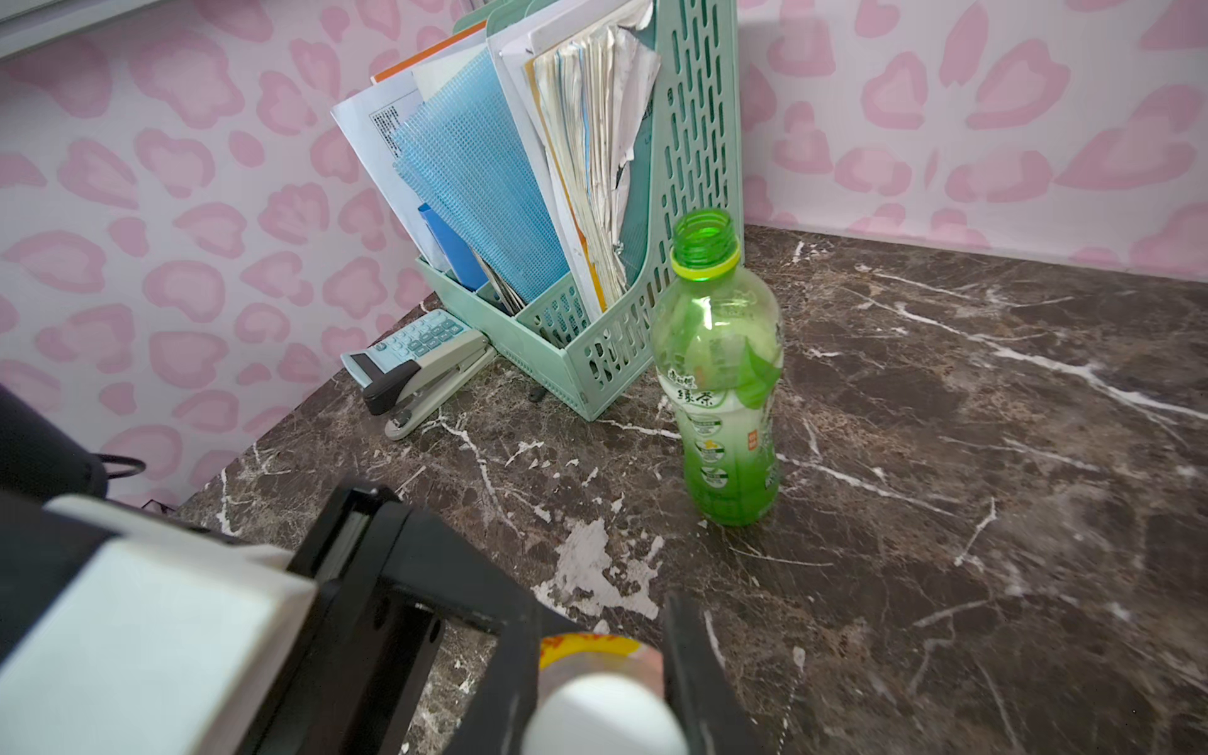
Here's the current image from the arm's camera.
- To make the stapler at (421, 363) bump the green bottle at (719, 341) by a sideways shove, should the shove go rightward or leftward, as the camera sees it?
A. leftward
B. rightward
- B
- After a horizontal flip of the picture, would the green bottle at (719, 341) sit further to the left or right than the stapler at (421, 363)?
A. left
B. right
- A
